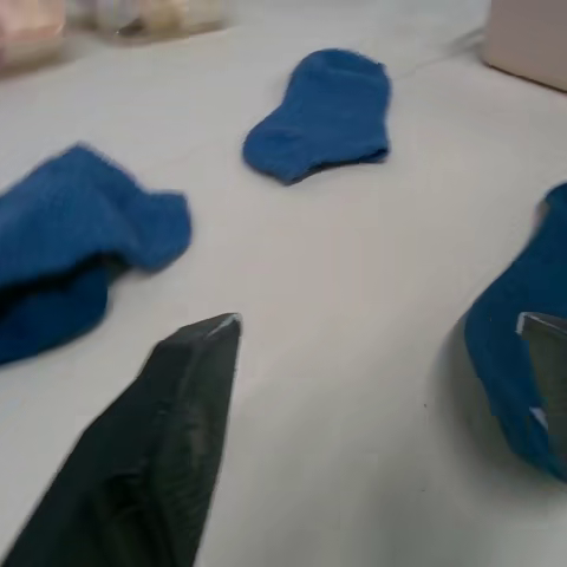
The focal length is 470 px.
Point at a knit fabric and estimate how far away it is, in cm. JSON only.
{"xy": [37, 247], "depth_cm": 17.3}
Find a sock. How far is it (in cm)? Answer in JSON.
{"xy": [328, 123], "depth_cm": 29.4}
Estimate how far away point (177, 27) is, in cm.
40.3
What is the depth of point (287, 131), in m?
0.277
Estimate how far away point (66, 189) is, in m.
0.184
